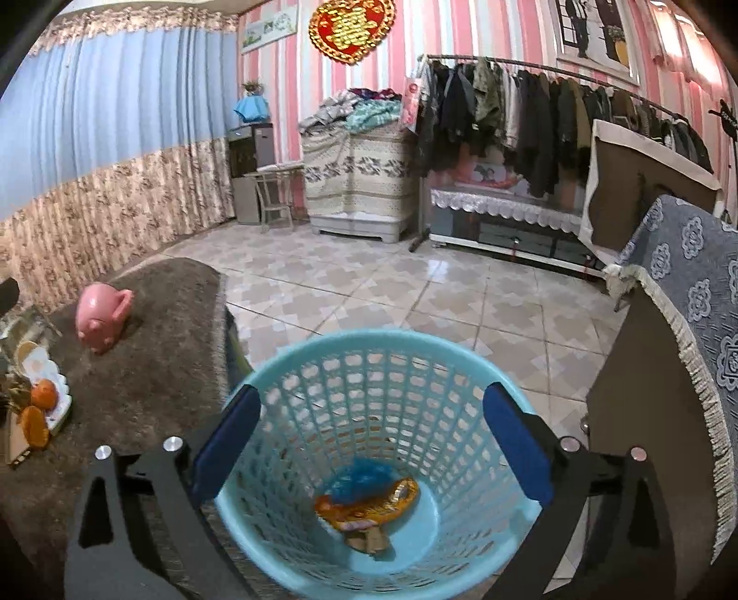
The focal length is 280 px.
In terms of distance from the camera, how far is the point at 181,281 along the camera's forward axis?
389 mm

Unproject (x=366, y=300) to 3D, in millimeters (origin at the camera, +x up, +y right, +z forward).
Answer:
(14, -19, 1327)

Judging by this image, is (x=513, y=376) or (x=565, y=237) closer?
(x=513, y=376)

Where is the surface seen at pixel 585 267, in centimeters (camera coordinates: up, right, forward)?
(23.8, 141.5, 147.4)

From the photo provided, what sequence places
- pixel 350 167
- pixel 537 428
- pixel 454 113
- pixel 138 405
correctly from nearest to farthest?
pixel 537 428 < pixel 138 405 < pixel 454 113 < pixel 350 167

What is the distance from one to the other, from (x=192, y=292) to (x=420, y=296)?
1.10 meters

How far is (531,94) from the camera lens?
1086 millimetres

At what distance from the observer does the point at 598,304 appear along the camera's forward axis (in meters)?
1.25

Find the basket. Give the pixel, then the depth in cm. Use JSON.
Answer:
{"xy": [296, 369], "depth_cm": 26.3}

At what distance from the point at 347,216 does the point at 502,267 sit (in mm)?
1110

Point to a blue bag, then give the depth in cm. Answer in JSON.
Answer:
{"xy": [364, 475], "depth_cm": 33.8}

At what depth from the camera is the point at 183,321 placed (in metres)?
0.30

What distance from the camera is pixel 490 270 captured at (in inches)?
63.19

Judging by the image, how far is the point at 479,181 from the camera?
72.97 inches

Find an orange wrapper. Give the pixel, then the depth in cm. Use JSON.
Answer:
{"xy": [369, 504], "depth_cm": 31.3}

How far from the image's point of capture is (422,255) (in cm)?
177.6

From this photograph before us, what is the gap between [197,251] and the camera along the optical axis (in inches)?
80.52

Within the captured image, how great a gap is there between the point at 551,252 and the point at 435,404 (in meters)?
1.74

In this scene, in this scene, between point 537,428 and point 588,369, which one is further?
point 588,369

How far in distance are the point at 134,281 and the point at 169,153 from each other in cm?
247.5
